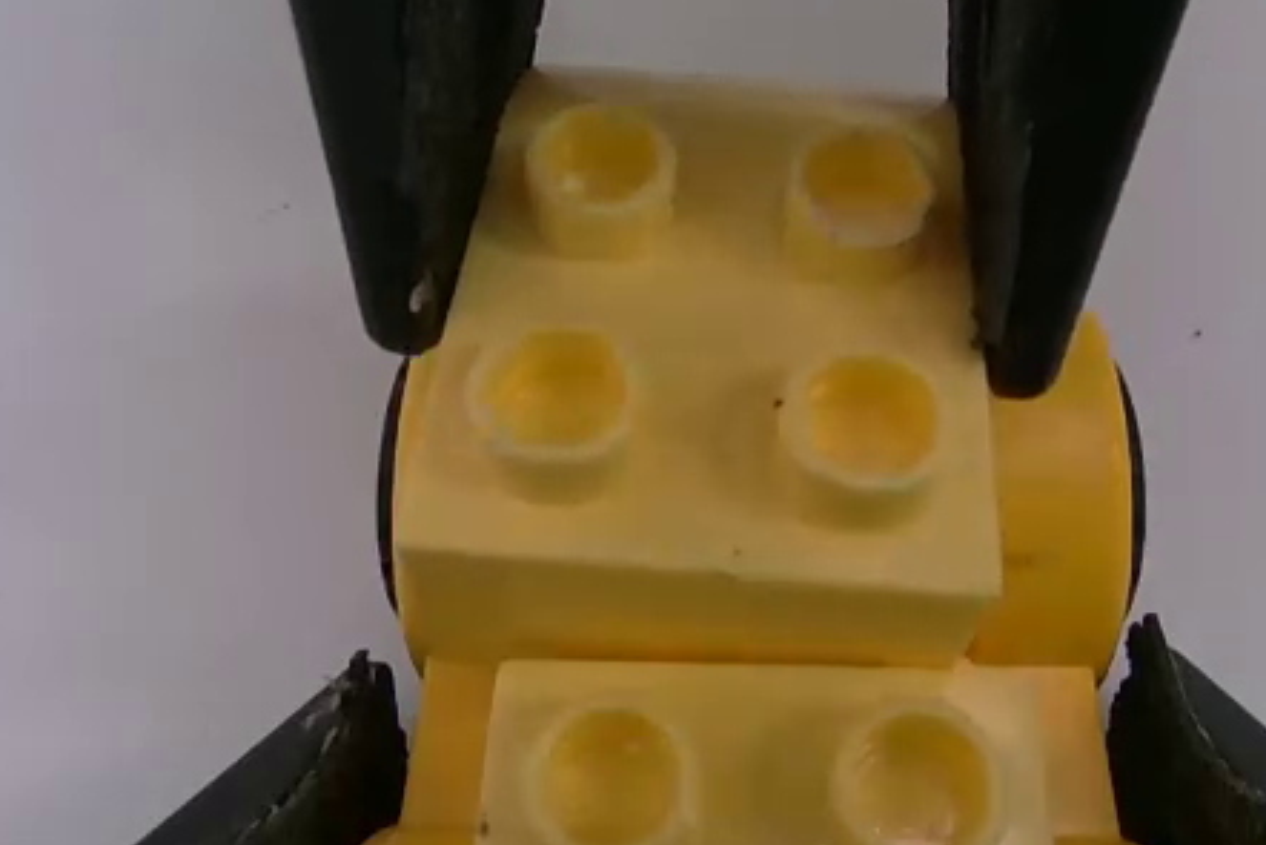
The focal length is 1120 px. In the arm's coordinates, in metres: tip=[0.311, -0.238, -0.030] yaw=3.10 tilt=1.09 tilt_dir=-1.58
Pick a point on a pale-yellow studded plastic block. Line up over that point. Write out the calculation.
Pale-yellow studded plastic block: at (697, 517)
Going straight down, the gripper lands at: (726, 728)
Offset right in the image ≈ 0.000 m
Offset up in the image ≈ 0.000 m
Image right, in the arm's axes = (cos(yaw), sin(yaw)) = (cos(3.10), sin(3.10)) = (-0.999, 0.042)
Image up, in the arm's axes = (-sin(yaw), cos(yaw)) = (-0.042, -0.999)
Move = offset right * image right + offset up * image up = 0.000 * (-0.999, 0.042) + 0.000 * (-0.042, -0.999) = (0.000, 0.000) m
New position = tip + move = (0.311, -0.238) + (0.000, 0.000) = (0.311, -0.238) m
Length of the move = sqrt(0.000^2 + 0.000^2) = 0.000 m
Lined up before moving (within 0.02 m)? 0.000 < 0.02, so yes
